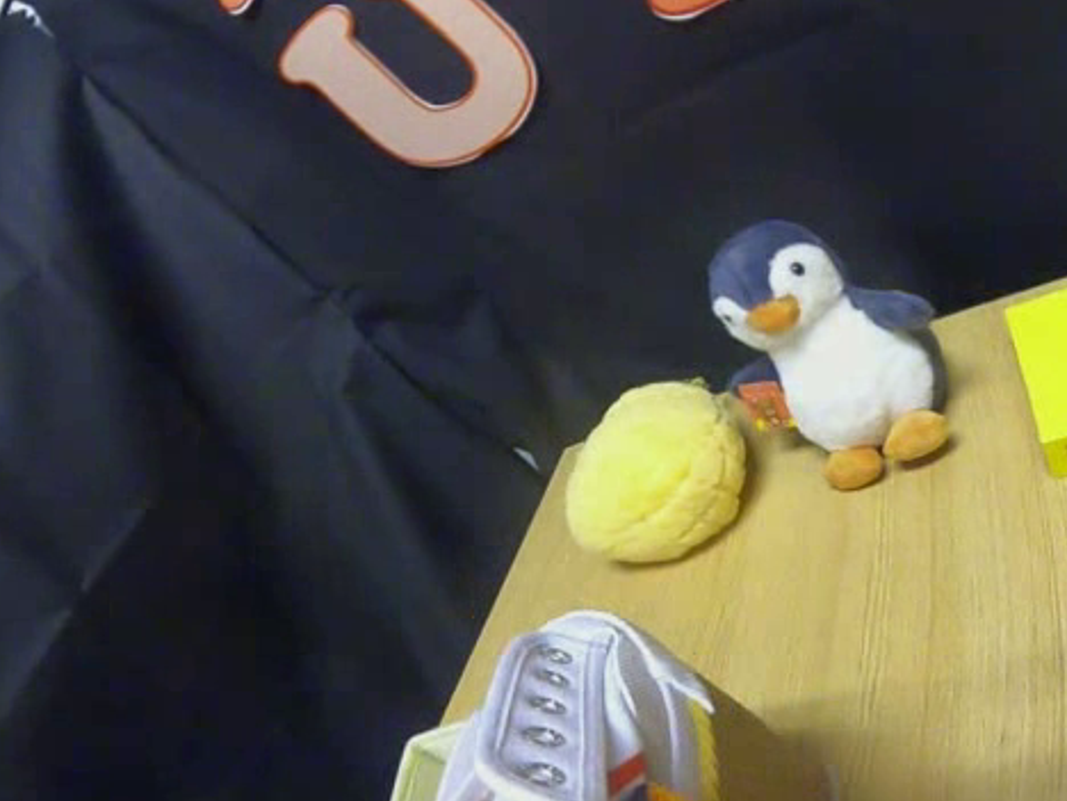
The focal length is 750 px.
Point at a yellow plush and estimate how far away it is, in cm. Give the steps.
Location: (660, 462)
Endpoints: (573, 472), (744, 472)
Apparent size = 744 - 573 = 171 px
Real size ~ 14.0 cm
Distance = focal length * real size / apparent size = 750 * 14.0 / 171 = 61.4 cm
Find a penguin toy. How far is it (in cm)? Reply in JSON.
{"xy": [842, 336], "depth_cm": 52.1}
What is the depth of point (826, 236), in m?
0.729
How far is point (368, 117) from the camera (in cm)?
79.6
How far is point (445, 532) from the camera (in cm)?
114.2
